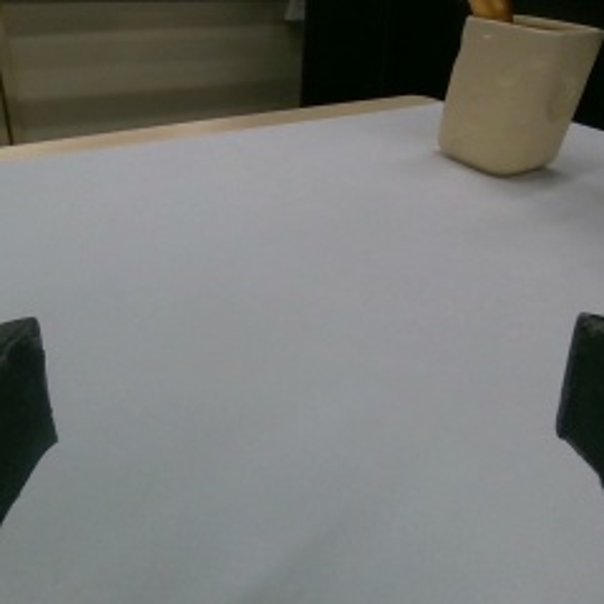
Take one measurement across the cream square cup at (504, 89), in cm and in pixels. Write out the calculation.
Real size ≈ 9.9 cm
Edge pixels: (451, 75), (575, 109)
Apparent size = √((575 − 451)² + (109 − 75)²) = 129 px
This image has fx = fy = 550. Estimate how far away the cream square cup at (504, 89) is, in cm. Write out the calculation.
Distance from the camera = focal length × real size ÷ apparent size = 550 × 9.9 ÷ 129 = 42.2 cm
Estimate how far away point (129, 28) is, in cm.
148.2
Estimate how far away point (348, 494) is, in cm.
18.1
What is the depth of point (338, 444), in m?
0.200
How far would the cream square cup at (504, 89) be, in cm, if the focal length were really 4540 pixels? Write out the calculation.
Distance from the camera = focal length × real size ÷ apparent size = 4540 × 9.9 ÷ 129 = 348.4 cm
